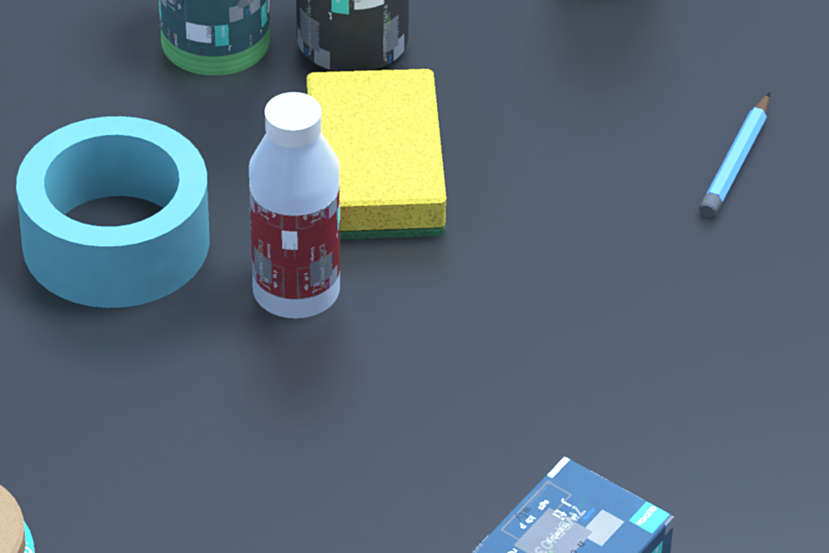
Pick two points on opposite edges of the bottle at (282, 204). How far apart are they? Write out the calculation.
True span ≈ 4.8 cm
Endpoints: (250, 205), (338, 204)
Span in pixels = sqrt((338 - 250)^2 + (205 - 204)^2) = 88 px
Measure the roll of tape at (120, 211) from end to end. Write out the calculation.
True span ≈ 10.5 cm
Endpoints: (19, 216), (207, 208)
Span in pixels = sqrt((207 - 19)^2 + (216 - 208)^2) = 188 px
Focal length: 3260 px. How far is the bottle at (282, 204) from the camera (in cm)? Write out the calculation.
Depth = focal length * true span / span in pixels = 3260 * 4.8 / 88 = 177.8 cm
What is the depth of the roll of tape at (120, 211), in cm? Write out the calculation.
Depth = focal length * true span / span in pixels = 3260 * 10.5 / 188 = 182.1 cm
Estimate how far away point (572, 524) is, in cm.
145.8
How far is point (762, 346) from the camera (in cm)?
181.1
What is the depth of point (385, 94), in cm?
191.3
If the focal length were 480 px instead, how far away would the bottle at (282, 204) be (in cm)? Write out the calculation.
Depth = focal length * true span / span in pixels = 480 * 4.8 / 88 = 26.2 cm
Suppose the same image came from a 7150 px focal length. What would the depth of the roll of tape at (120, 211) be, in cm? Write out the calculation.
Depth = focal length * true span / span in pixels = 7150 * 10.5 / 188 = 399.3 cm
